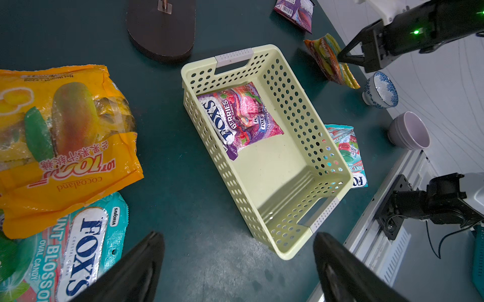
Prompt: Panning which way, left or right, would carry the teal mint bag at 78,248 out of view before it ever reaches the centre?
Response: Right.

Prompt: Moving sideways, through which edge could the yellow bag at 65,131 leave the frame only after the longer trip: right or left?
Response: Right.

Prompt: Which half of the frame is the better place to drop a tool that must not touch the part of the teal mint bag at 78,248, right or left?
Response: Right.

